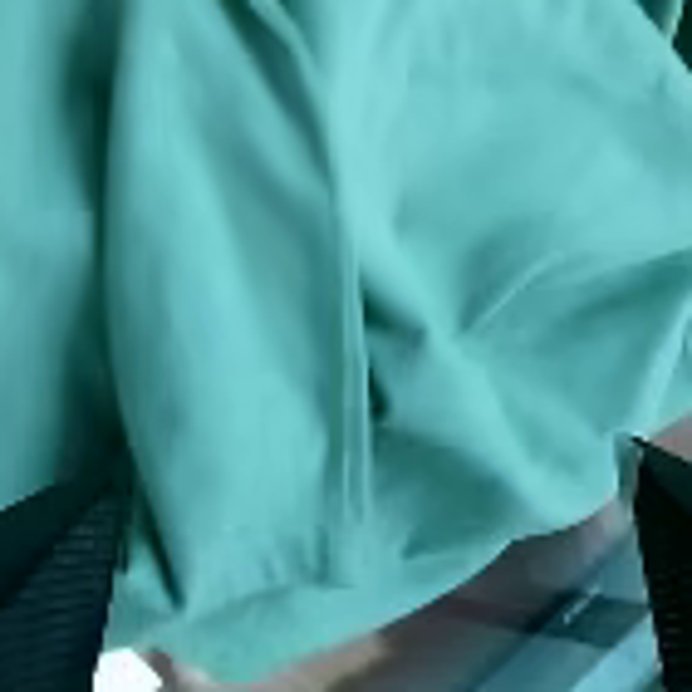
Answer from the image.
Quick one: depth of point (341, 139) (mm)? Roughly 321 mm.
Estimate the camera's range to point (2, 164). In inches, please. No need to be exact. Roughly 11 in.
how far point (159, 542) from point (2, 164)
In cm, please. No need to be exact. Roughly 11 cm.
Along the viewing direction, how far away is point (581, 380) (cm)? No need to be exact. Roughly 46 cm.
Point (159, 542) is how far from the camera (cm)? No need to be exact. Roughly 33 cm.
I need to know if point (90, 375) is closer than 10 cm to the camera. No.
